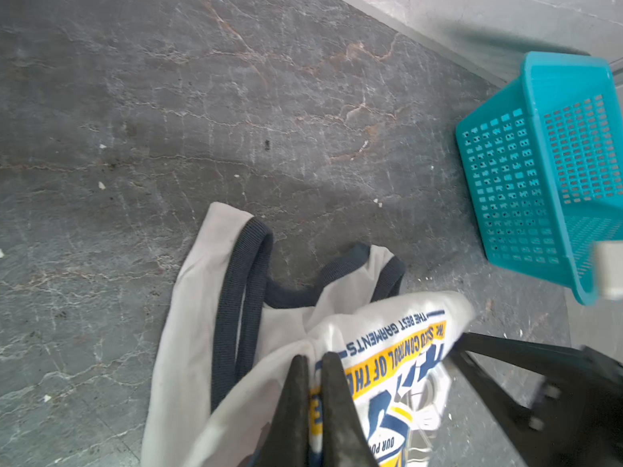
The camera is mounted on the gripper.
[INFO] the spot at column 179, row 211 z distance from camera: 195 mm
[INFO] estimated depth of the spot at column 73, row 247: 166 mm
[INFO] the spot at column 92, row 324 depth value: 168 mm
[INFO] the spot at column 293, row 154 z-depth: 242 mm
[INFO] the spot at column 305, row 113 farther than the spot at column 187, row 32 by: 47 mm
